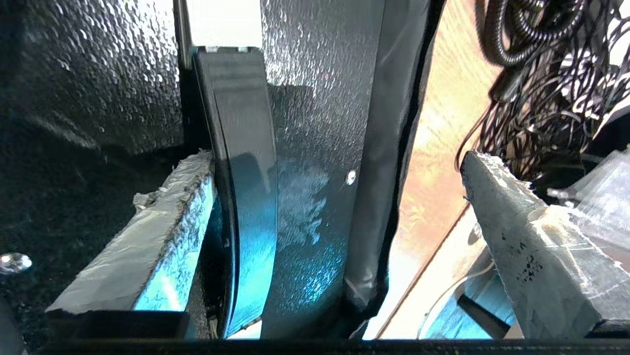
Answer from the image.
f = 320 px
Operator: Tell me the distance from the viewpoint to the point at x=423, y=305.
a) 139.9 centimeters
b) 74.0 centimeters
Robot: b) 74.0 centimeters
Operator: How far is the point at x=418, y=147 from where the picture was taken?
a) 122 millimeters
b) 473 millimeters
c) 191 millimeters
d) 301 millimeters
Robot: b) 473 millimeters
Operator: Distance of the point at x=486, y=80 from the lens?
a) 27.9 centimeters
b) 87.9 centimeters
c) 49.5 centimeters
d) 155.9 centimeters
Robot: c) 49.5 centimeters
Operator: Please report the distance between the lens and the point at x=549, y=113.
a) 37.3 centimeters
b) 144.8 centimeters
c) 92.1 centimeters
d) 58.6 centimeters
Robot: d) 58.6 centimeters
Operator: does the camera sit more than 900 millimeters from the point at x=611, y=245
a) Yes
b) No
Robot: b) No
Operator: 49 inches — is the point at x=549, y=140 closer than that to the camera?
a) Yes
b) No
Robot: a) Yes
